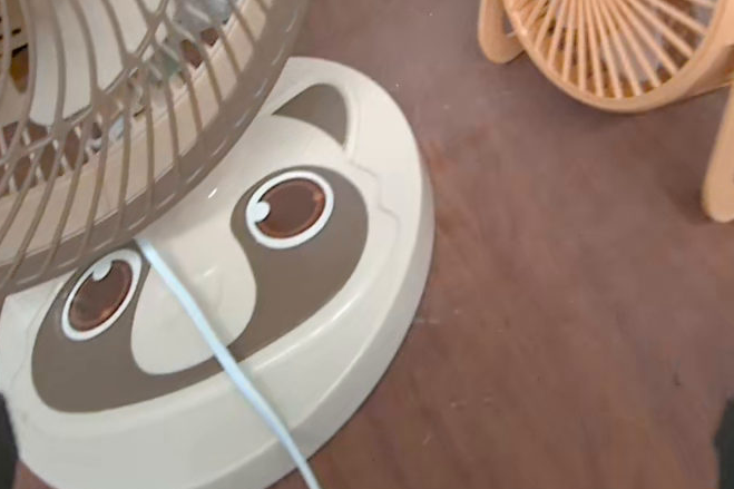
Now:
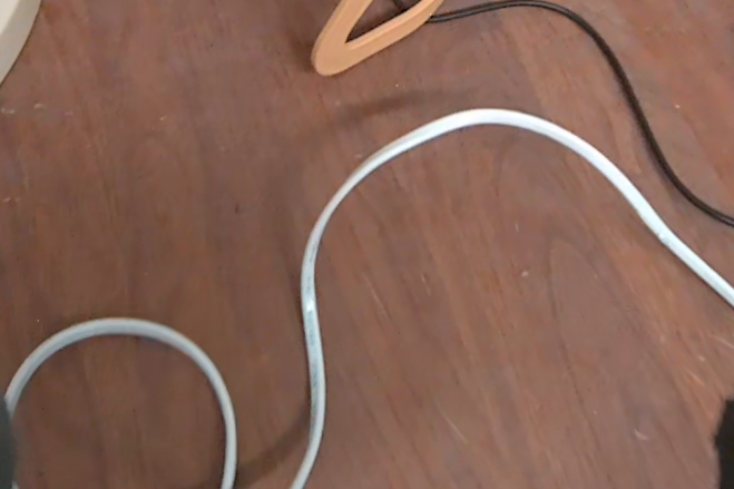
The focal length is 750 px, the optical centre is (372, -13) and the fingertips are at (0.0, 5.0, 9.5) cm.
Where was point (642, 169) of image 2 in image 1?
out of view
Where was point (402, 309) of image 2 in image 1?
out of view
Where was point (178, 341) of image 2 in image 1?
out of view
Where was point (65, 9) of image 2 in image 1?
[455, 219]
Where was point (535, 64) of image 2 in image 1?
out of view
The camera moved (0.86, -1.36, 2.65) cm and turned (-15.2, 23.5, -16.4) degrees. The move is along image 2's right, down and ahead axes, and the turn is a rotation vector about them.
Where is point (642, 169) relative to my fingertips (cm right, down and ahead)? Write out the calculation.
Match in image 1: out of view, so can't triangulate
Depth ~ 29.5 cm
Right of the camera ~ 10.6 cm
Down from the camera ~ 6.7 cm
Offset = (right, down, depth) - fingertips = (10.6, 6.7, 29.5) - (0.0, 5.0, 9.5) = (10.6, 1.7, 20.0) cm
Is that point where the fingertips would close? no
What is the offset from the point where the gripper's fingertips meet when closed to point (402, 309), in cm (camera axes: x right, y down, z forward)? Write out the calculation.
Match in image 1: out of view, so can't triangulate
Depth ~ 25.1 cm
Right of the camera ~ 1.0 cm
Down from the camera ~ 10.1 cm
Offset = (right, down, depth) - fingertips = (1.0, 10.1, 25.1) - (0.0, 5.0, 9.5) = (1.0, 5.1, 15.6) cm
Is that point where the fingertips would close? no
